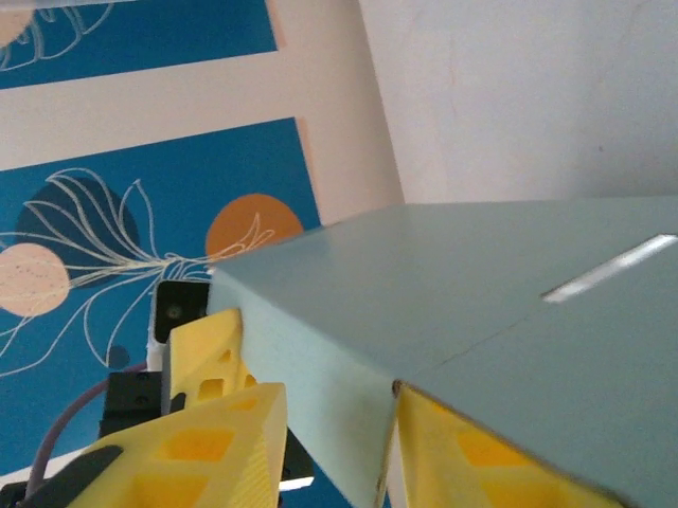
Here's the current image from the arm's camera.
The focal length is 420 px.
1. From the camera, how far is the spot at pixel (174, 72), in millimetres?
625
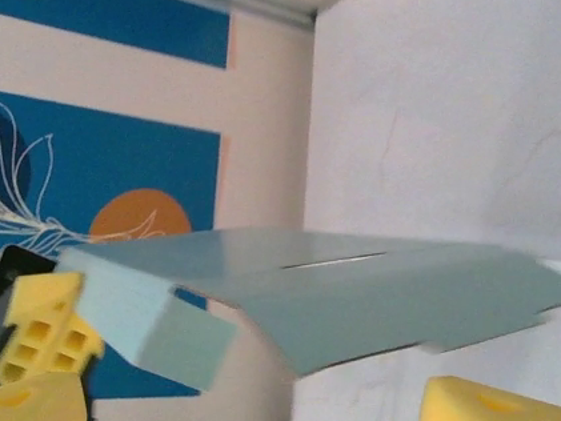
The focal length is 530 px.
2. From the camera, how far is the spot at pixel (112, 215), in millimetres?
748
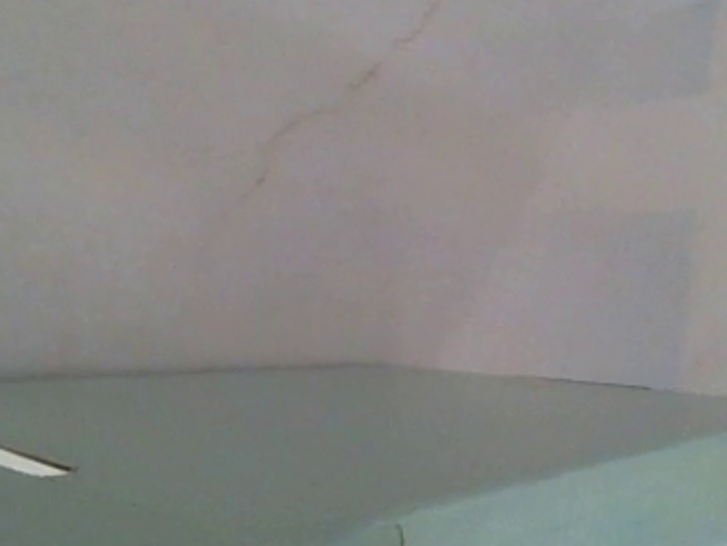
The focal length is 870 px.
3. From the camera, how far is the spot at pixel (562, 507), in millimetres?
118
